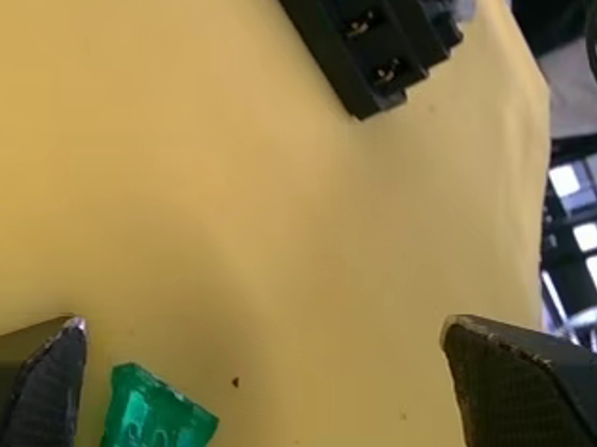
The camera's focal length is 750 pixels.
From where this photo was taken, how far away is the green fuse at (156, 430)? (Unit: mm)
It's about 102 mm away.
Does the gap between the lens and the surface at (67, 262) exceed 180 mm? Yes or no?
No.
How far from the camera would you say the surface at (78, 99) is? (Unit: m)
Its depth is about 0.115 m.
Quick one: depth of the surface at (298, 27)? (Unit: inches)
7.7 in, roughly.
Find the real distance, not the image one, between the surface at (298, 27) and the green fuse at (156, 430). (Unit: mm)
That's roughly 124 mm.
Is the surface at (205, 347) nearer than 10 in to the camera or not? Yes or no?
Yes.
